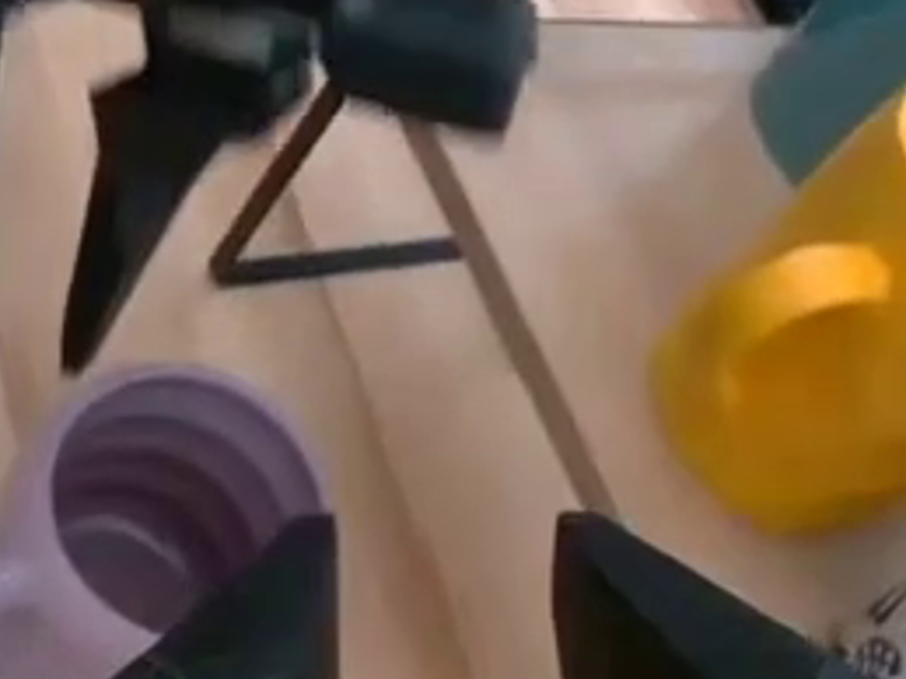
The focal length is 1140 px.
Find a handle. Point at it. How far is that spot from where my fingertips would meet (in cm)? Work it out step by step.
Where the fingertips would meet: at (465, 556), depth ≈ 10.9 cm
Handle: at (816, 281), depth ≈ 23.7 cm
Forward = object depth - fingertip depth = 23.7 - 10.9 = 12.8 cm
Right of the fingertips ≈ 8.6 cm
Down from the fingertips ≈ -3.5 cm
Total distance = √(forward² + right² + down²) = √(12.8² + 8.6² + (-3.5)²) = 15.8 cm
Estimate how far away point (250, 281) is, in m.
0.45
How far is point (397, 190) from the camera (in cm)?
51.4
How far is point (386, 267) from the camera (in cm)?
48.8
